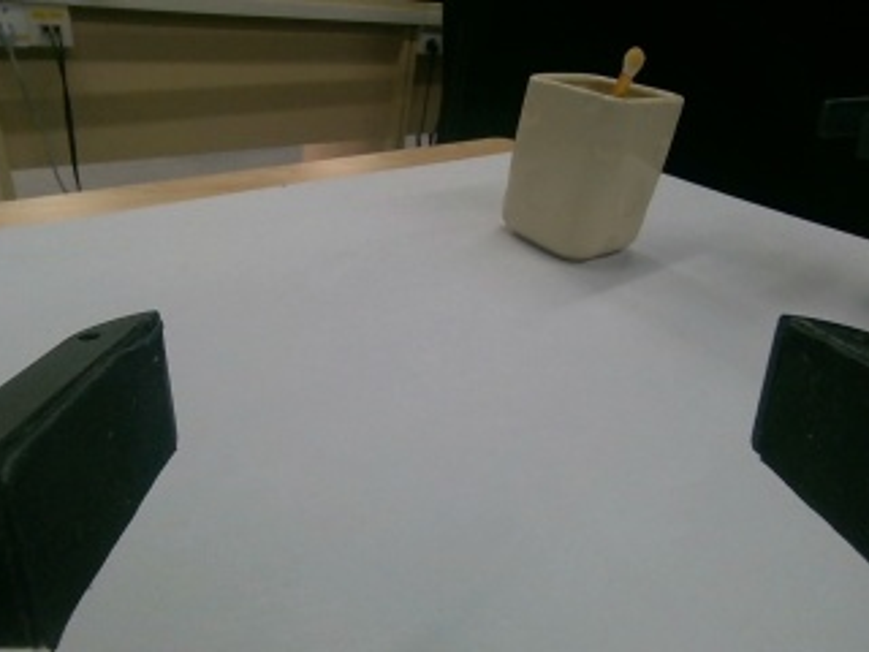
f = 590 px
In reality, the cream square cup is 9.6 centimetres wide.
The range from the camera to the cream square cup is 35.9 centimetres.
